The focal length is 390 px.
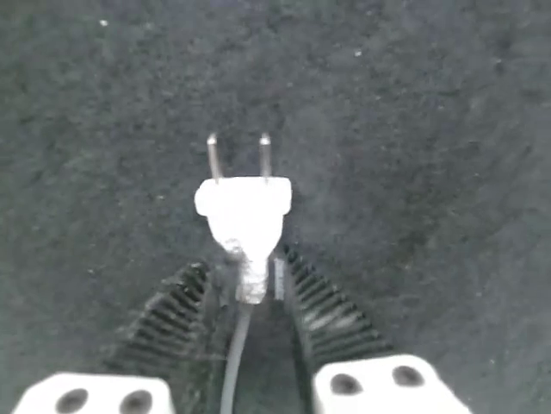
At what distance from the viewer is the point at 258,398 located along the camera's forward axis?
0.436ft

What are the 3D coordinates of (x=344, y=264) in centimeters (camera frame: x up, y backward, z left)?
(-1.9, -12.0, -2.3)

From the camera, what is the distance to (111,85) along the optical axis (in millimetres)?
95

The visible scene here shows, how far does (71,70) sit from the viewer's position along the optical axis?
0.303 feet

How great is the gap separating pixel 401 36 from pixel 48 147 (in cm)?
9.3

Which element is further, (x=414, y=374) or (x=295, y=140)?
(x=295, y=140)

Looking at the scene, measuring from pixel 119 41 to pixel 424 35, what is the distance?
7.5cm

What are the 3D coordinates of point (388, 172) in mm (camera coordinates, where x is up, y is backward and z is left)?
(8, -112, -34)

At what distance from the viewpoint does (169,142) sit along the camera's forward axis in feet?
0.331

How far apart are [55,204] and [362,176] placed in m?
0.083

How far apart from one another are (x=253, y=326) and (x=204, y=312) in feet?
0.088

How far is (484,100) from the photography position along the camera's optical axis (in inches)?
4.29

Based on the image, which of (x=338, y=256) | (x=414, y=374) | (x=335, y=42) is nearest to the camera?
(x=414, y=374)

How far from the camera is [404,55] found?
0.334 feet

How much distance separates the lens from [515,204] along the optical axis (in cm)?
12.2

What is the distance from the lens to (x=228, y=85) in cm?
9.8

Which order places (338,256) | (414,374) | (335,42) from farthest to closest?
1. (338,256)
2. (335,42)
3. (414,374)

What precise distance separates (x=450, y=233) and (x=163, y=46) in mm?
98

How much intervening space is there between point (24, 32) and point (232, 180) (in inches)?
2.29

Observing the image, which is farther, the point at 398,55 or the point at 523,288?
the point at 523,288

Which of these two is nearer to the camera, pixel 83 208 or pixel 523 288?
pixel 83 208

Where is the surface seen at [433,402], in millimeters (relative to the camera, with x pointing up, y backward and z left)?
(-36, -70, -29)

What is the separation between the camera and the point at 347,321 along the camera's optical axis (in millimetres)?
95
